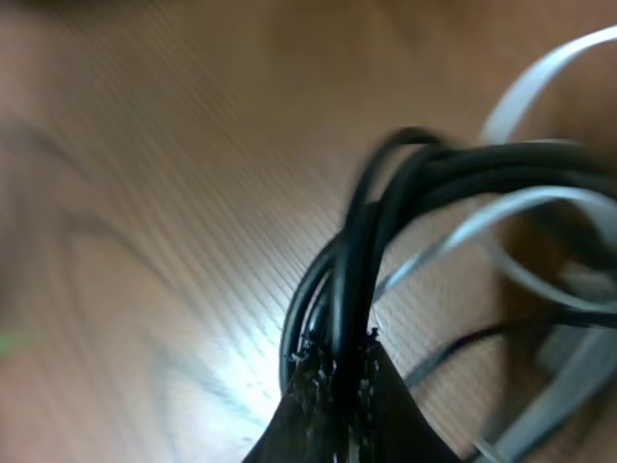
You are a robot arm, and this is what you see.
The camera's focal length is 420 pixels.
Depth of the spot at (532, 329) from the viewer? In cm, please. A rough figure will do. about 17 centimeters
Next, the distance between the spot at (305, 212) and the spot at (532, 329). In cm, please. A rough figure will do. about 11 centimeters
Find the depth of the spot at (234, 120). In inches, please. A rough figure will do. about 9 inches
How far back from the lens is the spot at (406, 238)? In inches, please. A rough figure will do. about 7 inches
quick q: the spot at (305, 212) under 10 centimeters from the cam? no
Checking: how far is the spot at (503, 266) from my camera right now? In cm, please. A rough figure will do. about 17 centimeters
